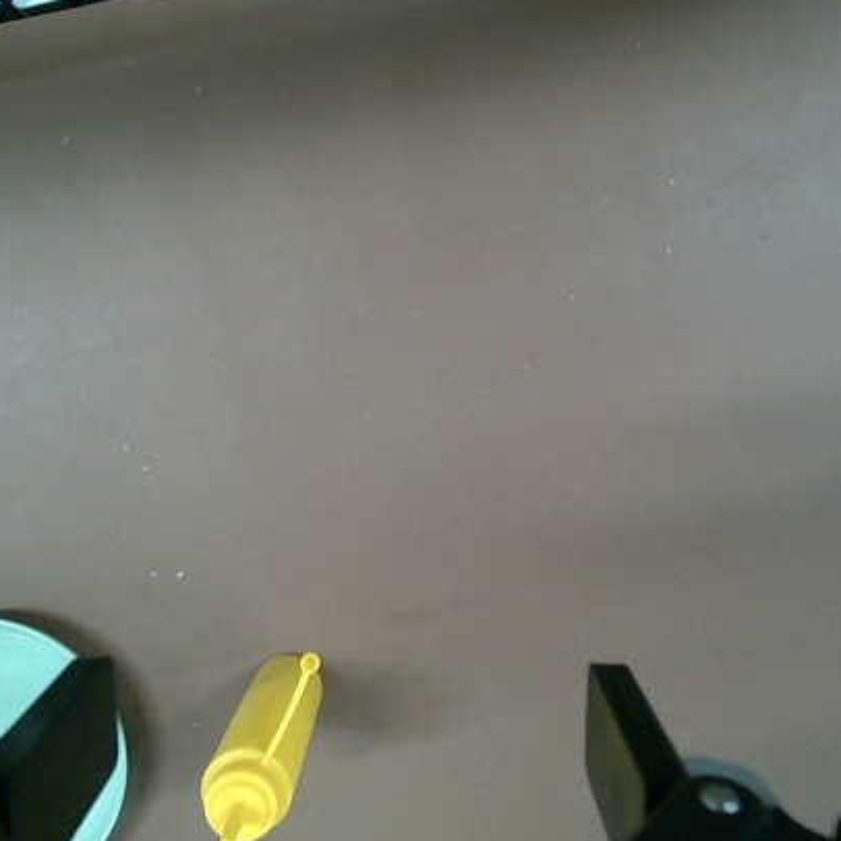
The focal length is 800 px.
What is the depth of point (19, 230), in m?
0.54
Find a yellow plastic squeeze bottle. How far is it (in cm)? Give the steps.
Location: (249, 779)
Endpoints: (225, 739), (300, 762)
Span in the image = √((300 − 225)² + (762 − 739)²) = 78 px
Real span ≈ 4.3 cm
Distance = focal length × real span ÷ span in the image = 800 × 4.3 ÷ 78 = 44.1 cm
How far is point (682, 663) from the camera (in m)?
0.55
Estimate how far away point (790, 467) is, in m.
0.54
